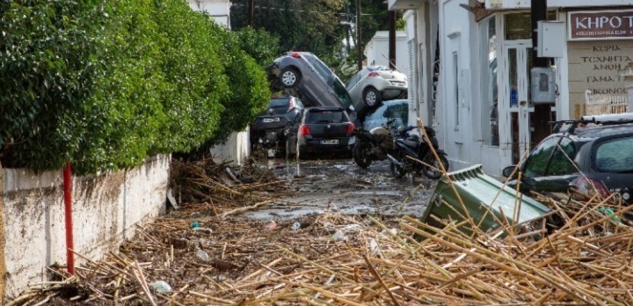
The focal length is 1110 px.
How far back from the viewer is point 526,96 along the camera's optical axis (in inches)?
877

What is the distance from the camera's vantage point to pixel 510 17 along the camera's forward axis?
2239 cm

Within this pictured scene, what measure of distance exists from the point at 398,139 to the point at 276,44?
20954mm

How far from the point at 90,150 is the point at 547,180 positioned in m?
4.44

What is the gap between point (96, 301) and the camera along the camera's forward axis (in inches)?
331

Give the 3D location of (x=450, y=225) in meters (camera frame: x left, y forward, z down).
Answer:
(-0.61, 5.10, 0.33)

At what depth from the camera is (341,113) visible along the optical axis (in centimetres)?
3272

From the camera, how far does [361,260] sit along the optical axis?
516cm

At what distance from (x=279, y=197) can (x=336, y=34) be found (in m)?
56.3

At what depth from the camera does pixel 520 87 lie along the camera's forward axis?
73.0 feet

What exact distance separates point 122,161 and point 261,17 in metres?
56.1

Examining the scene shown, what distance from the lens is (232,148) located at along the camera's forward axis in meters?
27.9

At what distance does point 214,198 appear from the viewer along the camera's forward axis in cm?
1770

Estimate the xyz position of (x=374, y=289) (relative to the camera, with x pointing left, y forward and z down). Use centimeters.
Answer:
(-23, 449, 55)

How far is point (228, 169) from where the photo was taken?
21000 millimetres

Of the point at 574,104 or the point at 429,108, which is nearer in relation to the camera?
the point at 574,104

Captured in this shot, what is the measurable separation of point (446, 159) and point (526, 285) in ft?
63.9

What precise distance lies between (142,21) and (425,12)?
20820 millimetres

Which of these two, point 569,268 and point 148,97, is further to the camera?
point 148,97

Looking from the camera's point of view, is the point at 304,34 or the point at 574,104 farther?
the point at 304,34

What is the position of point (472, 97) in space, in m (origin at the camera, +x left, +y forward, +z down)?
(-3.45, 24.48, -1.23)

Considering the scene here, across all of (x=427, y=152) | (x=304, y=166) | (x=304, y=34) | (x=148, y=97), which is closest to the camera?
(x=148, y=97)

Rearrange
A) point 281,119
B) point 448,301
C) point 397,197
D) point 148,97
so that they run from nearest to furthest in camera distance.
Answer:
point 448,301
point 148,97
point 397,197
point 281,119
